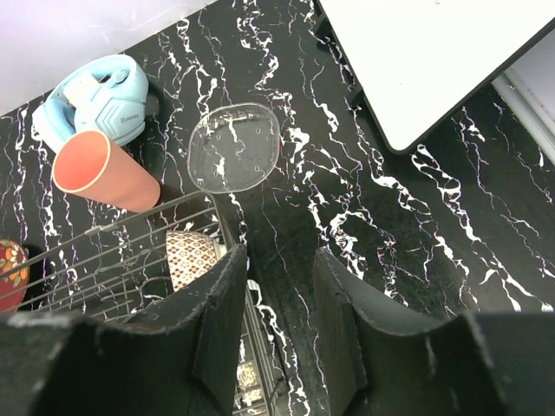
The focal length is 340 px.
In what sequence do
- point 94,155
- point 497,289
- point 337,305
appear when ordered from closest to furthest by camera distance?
1. point 337,305
2. point 497,289
3. point 94,155

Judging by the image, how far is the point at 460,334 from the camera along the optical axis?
3.4 cm

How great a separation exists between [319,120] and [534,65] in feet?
0.93

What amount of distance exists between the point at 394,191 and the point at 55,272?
532 millimetres

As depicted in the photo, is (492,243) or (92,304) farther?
(92,304)

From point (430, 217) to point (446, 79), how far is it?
0.16 meters

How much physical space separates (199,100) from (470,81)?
1.337 feet

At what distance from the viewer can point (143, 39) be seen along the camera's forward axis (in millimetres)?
658

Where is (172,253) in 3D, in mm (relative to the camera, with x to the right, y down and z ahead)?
(-116, 44, 361)

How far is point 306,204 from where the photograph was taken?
45.9cm

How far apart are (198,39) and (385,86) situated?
37.7 centimetres

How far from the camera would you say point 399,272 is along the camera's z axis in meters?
0.40

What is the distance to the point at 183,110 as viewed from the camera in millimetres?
572

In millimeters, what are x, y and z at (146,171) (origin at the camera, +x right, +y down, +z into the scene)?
(-219, -66, 552)

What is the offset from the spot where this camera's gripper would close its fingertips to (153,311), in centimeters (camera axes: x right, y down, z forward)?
(-2.9, 0.5, -6.8)

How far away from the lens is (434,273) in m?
0.39

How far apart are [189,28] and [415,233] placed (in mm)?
548

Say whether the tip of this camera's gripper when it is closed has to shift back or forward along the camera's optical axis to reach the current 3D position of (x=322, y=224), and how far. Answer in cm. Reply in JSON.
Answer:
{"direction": "forward", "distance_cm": 29.6}

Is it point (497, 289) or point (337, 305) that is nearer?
point (337, 305)

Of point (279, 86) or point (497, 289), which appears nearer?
point (497, 289)

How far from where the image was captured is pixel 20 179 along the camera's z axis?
62.7 centimetres

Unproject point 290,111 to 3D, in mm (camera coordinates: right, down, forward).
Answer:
(14, -152, 513)

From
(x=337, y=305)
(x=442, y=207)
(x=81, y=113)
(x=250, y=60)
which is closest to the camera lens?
(x=337, y=305)

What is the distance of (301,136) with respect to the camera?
19.45 inches

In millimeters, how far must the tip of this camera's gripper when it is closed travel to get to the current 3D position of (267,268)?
303

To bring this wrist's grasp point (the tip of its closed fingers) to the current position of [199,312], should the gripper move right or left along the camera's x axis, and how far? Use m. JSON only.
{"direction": "left", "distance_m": 0.017}

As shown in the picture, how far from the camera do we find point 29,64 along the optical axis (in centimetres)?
63.4
